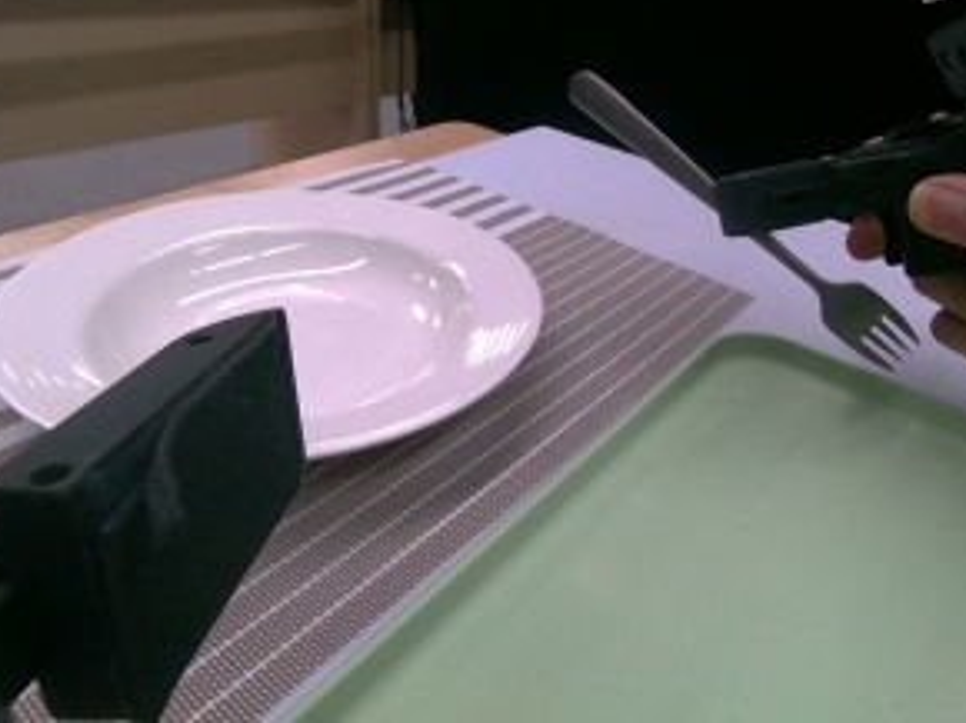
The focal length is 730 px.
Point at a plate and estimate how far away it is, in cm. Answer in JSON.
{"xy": [408, 294], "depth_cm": 35.8}
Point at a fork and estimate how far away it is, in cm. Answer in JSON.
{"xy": [864, 318], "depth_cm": 29.3}
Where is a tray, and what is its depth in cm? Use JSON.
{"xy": [791, 561], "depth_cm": 25.4}
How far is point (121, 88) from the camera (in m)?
1.435
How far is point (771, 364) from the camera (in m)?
0.359
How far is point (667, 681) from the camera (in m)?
0.209
